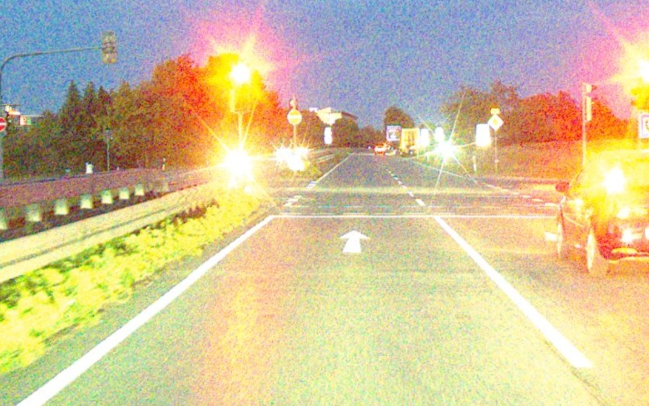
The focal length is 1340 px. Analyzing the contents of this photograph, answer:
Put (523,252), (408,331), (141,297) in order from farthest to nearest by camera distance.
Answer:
1. (523,252)
2. (141,297)
3. (408,331)

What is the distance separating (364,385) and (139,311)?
440cm

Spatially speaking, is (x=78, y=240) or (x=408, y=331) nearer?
(x=408, y=331)

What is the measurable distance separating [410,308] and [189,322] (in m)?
2.23

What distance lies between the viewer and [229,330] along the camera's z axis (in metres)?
11.3

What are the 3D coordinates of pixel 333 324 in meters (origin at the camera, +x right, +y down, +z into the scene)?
(0.08, 1.00, 11.65)

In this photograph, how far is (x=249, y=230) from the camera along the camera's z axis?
77.5 feet

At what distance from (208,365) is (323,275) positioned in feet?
21.6

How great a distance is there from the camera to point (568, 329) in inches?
440

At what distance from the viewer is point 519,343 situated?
10.5 m

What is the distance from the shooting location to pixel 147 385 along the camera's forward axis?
873 centimetres

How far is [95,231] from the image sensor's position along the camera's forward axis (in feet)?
48.9

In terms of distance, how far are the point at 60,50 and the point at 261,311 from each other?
4954 cm

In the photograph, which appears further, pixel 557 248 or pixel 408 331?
pixel 557 248

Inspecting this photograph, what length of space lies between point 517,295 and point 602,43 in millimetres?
22144

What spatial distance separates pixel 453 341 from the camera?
1047cm

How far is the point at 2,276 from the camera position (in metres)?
11.0

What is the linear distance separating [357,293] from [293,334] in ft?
10.6

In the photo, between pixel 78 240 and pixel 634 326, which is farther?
pixel 78 240

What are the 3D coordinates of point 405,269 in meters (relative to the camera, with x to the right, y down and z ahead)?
(1.01, 0.78, 16.66)

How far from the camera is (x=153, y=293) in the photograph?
14.1 metres

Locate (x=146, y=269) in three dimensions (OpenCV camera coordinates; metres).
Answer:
(-2.02, 0.72, 15.46)

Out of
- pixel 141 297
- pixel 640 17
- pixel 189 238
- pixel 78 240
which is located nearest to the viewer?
pixel 78 240
